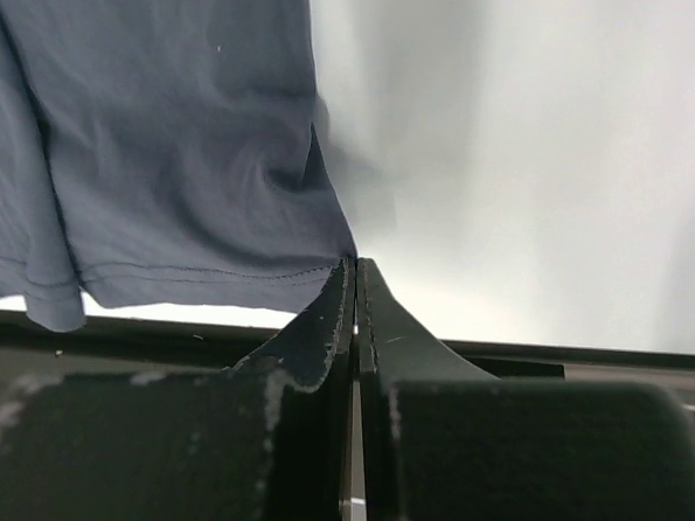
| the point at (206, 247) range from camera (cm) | 20.7 |
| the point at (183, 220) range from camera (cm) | 20.4 |
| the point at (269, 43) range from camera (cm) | 15.7 |
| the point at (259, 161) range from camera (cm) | 17.8 |
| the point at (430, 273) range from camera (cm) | 19.0 |
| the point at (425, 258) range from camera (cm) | 18.7 |
